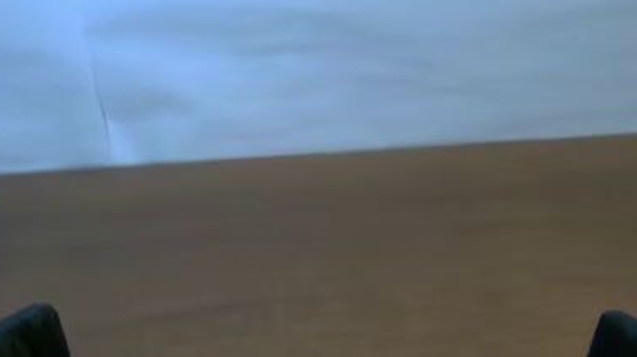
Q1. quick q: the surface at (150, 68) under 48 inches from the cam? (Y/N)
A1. Y

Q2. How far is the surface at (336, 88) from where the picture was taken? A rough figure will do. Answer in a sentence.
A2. From the viewpoint of this photo, the surface at (336, 88) is 25 inches away.

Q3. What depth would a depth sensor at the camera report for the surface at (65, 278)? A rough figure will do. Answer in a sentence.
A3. Seen from the camera, the surface at (65, 278) lies at a depth of 18 inches.

